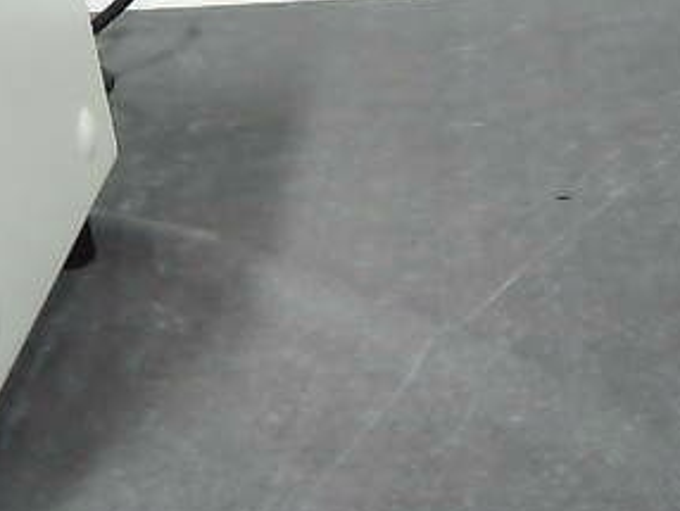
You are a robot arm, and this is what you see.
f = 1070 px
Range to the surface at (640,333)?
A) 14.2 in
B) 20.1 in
A)
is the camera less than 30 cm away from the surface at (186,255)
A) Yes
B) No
B)
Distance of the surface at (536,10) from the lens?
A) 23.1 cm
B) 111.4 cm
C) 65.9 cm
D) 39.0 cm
C)
